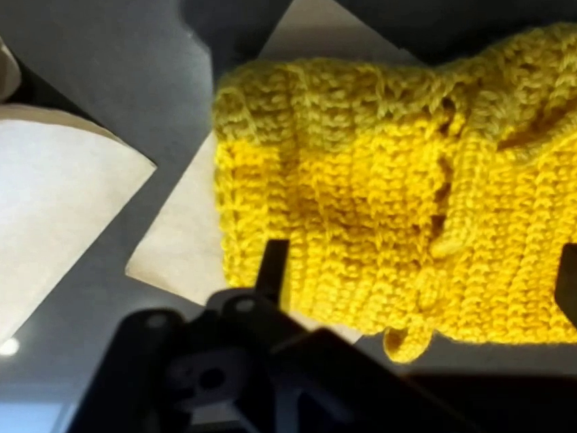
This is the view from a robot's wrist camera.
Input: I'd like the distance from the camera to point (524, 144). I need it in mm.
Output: Roughly 198 millimeters from the viewpoint.
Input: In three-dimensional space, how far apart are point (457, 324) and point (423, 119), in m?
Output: Estimated: 0.114 meters.
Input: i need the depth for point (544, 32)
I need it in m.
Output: I'd say 0.182 meters.
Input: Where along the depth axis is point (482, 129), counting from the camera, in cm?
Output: Close to 18.2 centimeters.
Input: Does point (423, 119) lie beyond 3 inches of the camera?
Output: Yes
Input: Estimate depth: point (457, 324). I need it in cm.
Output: I'd say 24.9 centimeters.
